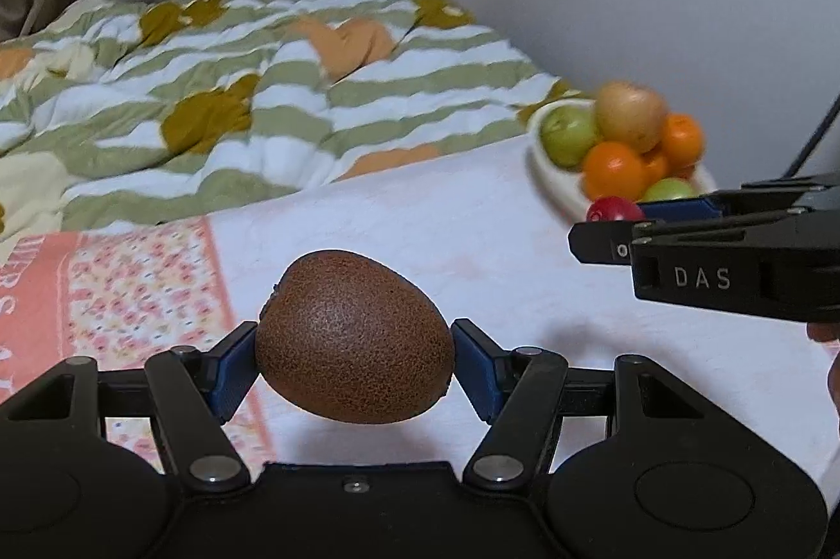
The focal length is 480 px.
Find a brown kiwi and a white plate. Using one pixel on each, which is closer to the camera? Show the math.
Brown kiwi: at (353, 343), depth ≈ 13.0 cm
White plate: at (560, 184), depth ≈ 35.2 cm
Compare the depths: 13.0 < 35.2
Closer to the camera: brown kiwi
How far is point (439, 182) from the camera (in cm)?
38.9
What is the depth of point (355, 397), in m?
0.13
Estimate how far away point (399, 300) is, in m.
0.14
